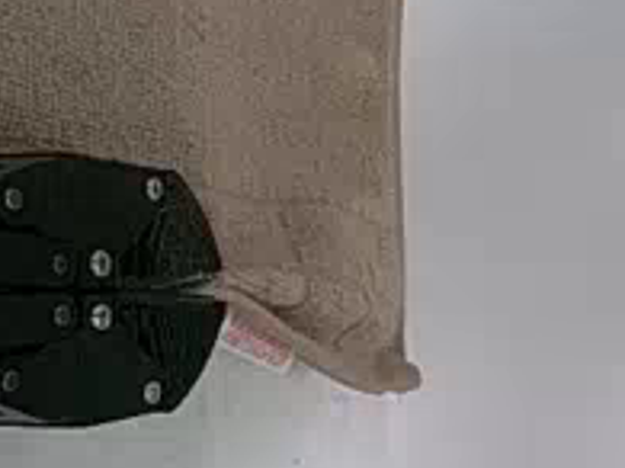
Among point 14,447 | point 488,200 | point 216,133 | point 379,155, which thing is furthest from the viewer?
point 488,200

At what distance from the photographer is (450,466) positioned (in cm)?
29.8

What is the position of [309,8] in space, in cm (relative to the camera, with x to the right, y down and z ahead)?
(0.0, -8.3, 26.9)

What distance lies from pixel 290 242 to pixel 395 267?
5.0 cm

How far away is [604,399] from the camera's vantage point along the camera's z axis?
0.365 m

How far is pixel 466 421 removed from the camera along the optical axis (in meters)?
0.306

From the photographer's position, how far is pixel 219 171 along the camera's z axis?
0.239m

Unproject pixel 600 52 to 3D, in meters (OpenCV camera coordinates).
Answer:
(0.163, -0.104, 0.380)

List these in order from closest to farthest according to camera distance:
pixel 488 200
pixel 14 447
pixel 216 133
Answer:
pixel 14 447
pixel 216 133
pixel 488 200

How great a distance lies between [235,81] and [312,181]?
1.70 inches

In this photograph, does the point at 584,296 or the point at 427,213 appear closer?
the point at 427,213

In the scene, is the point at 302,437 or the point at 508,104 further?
the point at 508,104

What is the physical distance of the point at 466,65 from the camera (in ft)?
1.049

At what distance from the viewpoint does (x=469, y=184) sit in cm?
31.6

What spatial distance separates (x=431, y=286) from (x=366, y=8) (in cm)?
11.7

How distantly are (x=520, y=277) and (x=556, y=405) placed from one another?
0.073 metres

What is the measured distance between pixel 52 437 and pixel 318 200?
0.115m

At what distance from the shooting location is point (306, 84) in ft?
0.870

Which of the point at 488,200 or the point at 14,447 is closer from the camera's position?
the point at 14,447

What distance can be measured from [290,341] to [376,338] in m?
0.039

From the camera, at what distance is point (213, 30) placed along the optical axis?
243mm

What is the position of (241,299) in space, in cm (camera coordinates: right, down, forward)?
(-2.2, 2.2, 23.9)

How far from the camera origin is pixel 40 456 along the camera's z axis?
0.211m
